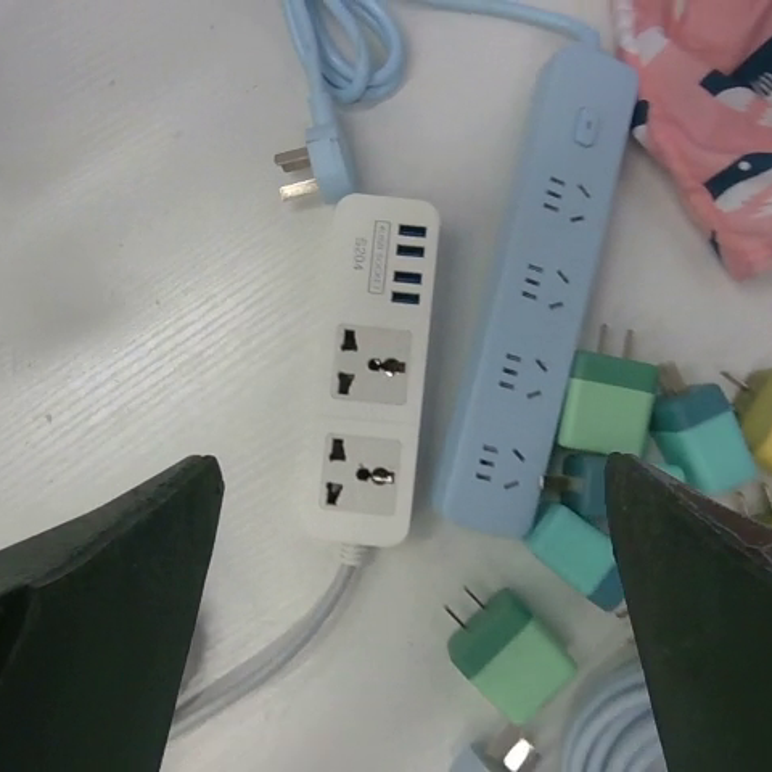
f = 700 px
The lateral shift required before the jaws line up with the teal USB plug at [697, 433] is 12.4 cm to the right.
